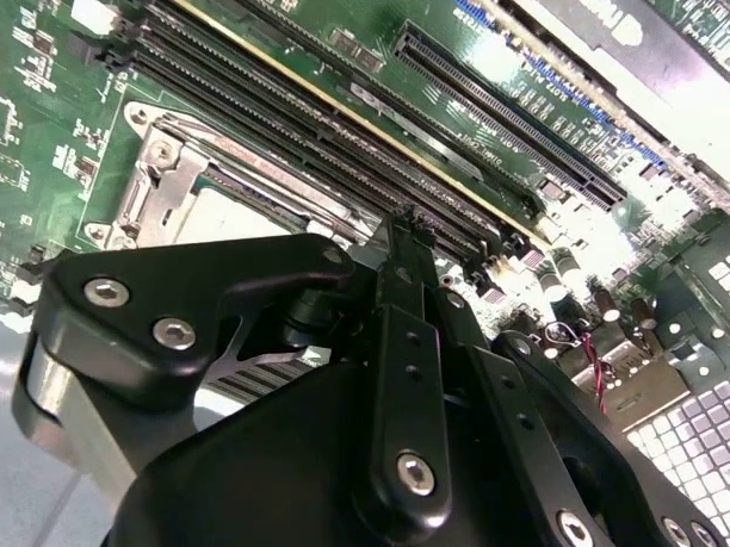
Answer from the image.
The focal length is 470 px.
Going by depth from the camera, is the spot at pixel (462, 339) the nearer one relative to the spot at pixel (299, 179)?
yes
Find the distance between the spot at pixel (500, 452) and the camera. [cm]
Depth: 7.7 cm.
How much distance separates the camera from the spot at pixel (286, 184)? [cm]
16.7 cm from the camera.
The spot at pixel (14, 259) — depth? [cm]
The depth is 19.6 cm.
